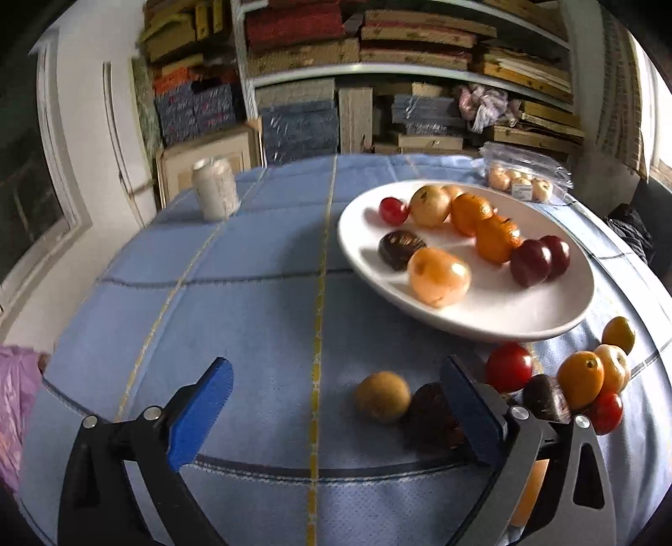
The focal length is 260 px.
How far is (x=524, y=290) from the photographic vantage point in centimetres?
18.3

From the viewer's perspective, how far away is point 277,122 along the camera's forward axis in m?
1.085

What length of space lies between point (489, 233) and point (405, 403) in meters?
0.168

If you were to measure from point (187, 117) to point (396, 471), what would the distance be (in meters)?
1.663

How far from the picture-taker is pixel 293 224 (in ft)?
1.025

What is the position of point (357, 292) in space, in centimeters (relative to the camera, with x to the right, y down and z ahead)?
(1.6, 0.6, 21.1)

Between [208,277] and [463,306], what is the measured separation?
0.239 metres

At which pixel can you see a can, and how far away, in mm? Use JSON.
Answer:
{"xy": [215, 189], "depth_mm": 323}

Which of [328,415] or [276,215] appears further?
[276,215]

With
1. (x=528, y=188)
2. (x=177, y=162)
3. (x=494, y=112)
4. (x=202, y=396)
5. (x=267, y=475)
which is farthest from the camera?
(x=177, y=162)

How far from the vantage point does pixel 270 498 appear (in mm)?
99

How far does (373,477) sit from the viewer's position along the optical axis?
4.20 inches

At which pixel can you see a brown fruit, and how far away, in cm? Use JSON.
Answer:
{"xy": [382, 396], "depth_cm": 12.1}

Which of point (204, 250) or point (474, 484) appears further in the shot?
point (204, 250)

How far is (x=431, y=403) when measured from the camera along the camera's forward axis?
0.362 feet

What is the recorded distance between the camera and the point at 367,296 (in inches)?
8.16

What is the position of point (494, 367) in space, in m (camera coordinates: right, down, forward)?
(0.092, 0.048, 0.127)

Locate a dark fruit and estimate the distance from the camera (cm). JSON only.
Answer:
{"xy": [433, 414], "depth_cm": 10.6}

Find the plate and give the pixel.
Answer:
[483, 324]

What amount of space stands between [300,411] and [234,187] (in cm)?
33.8

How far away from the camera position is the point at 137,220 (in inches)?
41.70

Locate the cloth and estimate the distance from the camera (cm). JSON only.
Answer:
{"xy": [252, 303], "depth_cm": 21.2}
